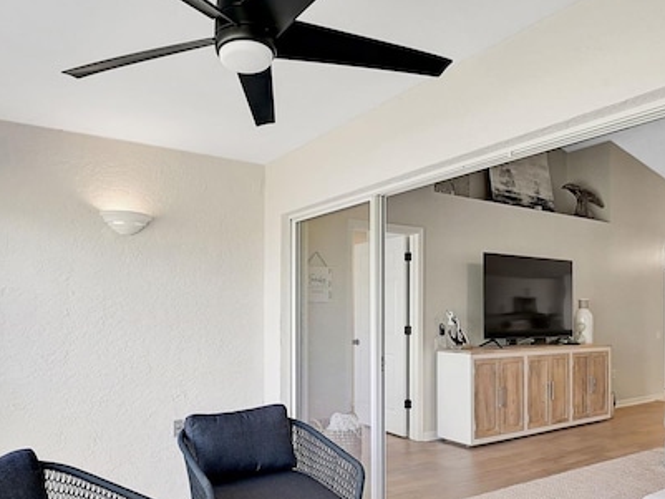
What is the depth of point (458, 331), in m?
5.08
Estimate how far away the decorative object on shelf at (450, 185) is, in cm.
509.0
